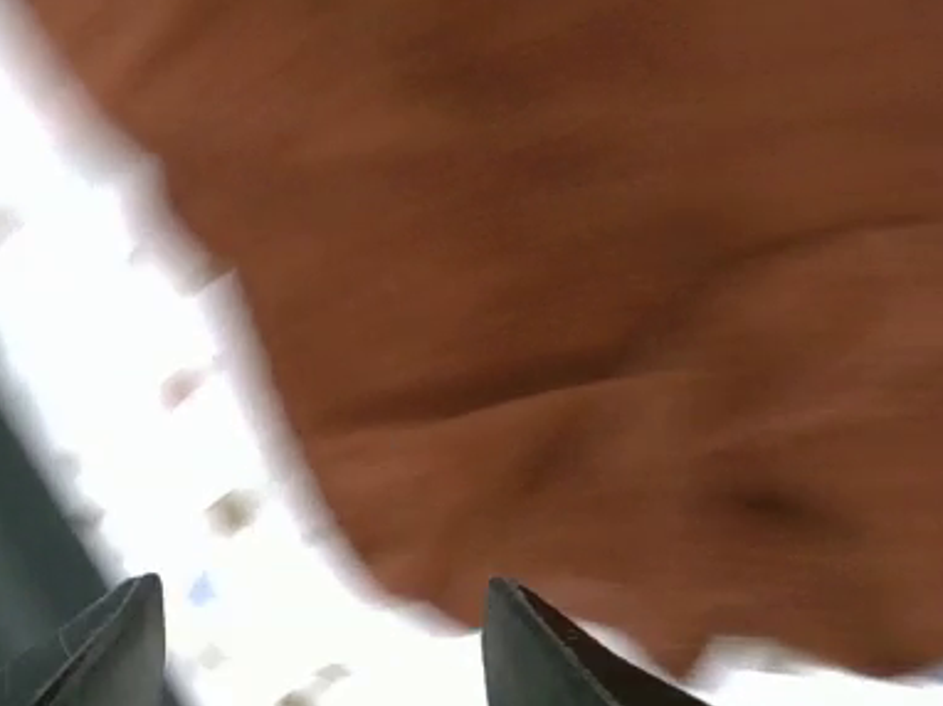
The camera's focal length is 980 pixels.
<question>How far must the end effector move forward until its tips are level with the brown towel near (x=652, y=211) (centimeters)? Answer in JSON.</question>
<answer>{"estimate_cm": 10.5}</answer>
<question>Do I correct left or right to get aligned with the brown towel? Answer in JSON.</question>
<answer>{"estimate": "right"}</answer>
